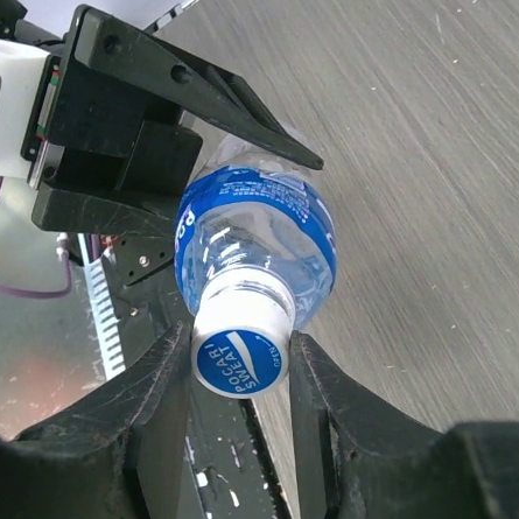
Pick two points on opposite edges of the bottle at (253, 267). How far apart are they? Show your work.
Physical size ≈ 6.6 cm
Opposite edges: (175, 267), (335, 267)
Size in the image = 335 - 175 = 160 px
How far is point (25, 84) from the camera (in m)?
0.219
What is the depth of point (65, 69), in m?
0.214
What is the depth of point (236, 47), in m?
0.571
